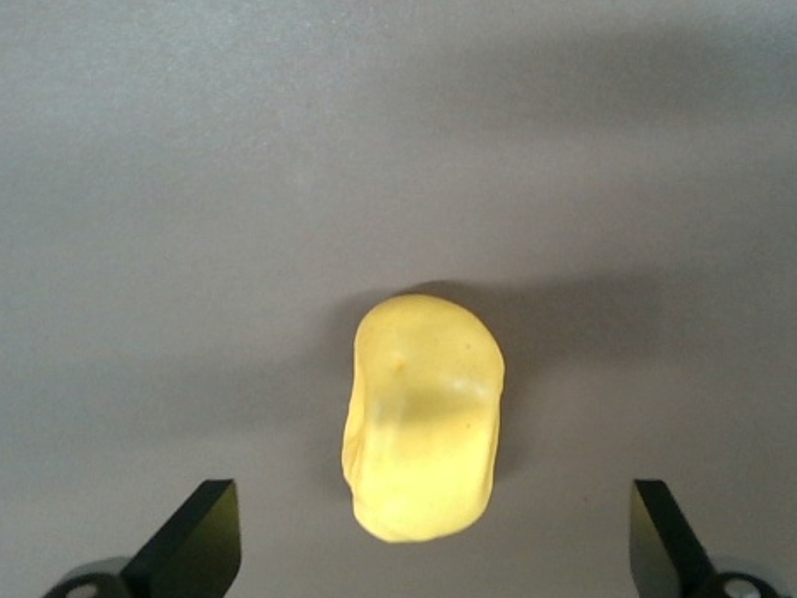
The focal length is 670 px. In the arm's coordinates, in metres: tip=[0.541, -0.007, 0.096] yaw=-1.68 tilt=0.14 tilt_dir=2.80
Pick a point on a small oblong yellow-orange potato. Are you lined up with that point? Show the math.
Small oblong yellow-orange potato: pixel (421, 437)
Spot straight below the gripper: (452, 416)
Offset right in the picture ≈ -0.010 m
Offset up in the picture ≈ -0.006 m
Picture right, in the arm's axes = (cos(yaw), sin(yaw)) = (cos(-1.68), sin(-1.68)) = (-0.109, -0.994)
Picture up, in the arm's axes = (-sin(yaw), cos(yaw)) = (0.994, -0.109)
Move = offset right × picture right + offset up × picture up = -0.010 × (-0.109, -0.994) + (-0.006) × (0.994, -0.109) = (-0.005, 0.011) m
New position = tip + move = (0.541, -0.007) + (-0.005, 0.011) = (0.536, 0.004) m
Distance to move = √((-0.005)² + 0.011²) = 0.012 m
Lined up (within 0.02 m)? 0.012 < 0.02, so yes
